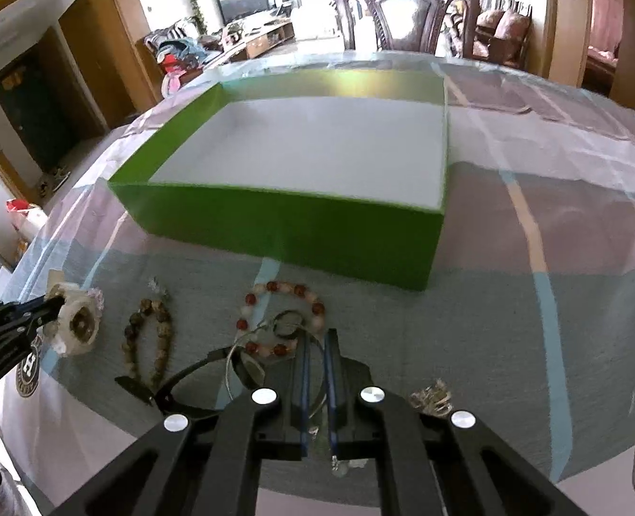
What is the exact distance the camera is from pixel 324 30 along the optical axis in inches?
142.77

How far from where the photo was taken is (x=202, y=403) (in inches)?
6.39

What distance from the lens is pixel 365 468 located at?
0.127 meters

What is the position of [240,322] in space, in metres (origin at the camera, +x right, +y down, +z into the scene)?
(-0.052, 0.043, 0.189)

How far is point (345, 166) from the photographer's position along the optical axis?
0.880 ft

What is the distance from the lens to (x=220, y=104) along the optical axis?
1.083 feet

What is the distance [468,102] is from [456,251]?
28.4cm

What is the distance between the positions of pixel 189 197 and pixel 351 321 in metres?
0.136

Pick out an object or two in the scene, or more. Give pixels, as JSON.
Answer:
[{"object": "red-and-white bead bracelet", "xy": [318, 309]}]

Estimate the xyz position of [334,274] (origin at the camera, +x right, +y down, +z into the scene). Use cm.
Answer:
(1.2, 1.1, 20.4)

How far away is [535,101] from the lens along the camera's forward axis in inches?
13.17

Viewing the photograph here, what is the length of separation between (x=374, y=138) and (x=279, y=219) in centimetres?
17.6

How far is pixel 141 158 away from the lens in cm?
24.5

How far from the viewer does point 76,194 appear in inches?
15.31

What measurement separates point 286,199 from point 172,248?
0.501 ft

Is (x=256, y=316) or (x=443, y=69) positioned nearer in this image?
(x=256, y=316)

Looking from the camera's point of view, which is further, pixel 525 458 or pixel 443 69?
pixel 443 69
